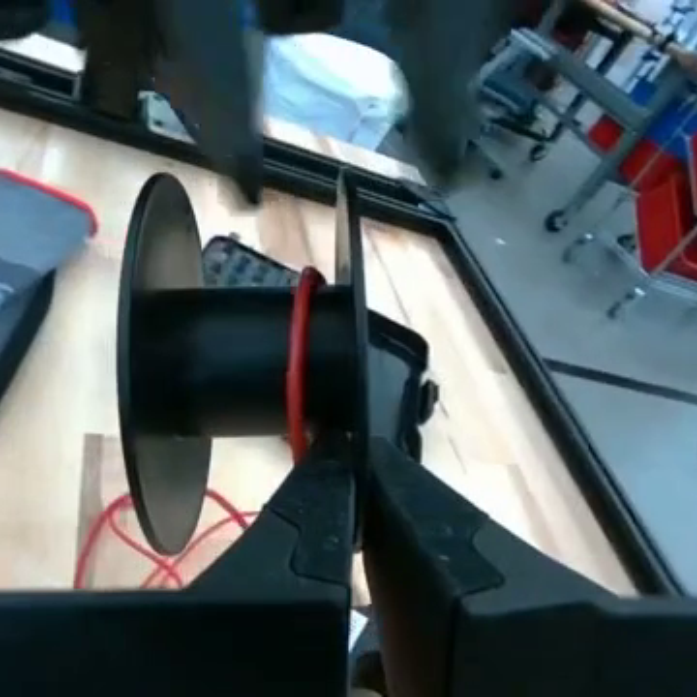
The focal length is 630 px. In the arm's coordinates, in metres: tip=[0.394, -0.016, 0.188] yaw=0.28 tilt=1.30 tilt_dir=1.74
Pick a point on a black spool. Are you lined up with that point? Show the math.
Black spool: at (227, 359)
Going straight down, the gripper lands: below the image
Gap right in the image ≈ -0.025 m
Gap up in the image ≈ 0.023 m
Image right, in the arm's axes = (cos(yaw), sin(yaw)) = (cos(0.28), sin(0.28)) = (0.961, 0.276)
Image up, in the arm's axes = (-sin(yaw), cos(yaw)) = (-0.276, 0.961)
Move = gap right * image right + gap up * image up = -0.025 * (0.961, 0.276) + 0.023 * (-0.276, 0.961) = (-0.030, 0.015) m
New position = tip + move = (0.394, -0.016) + (-0.030, 0.015) = (0.364, -0.001) m
Distance to move = sqrt((-0.030)^2 + 0.015^2) = 0.034 m
Lined up (within 0.02 m)? 0.034 >= 0.02, so no
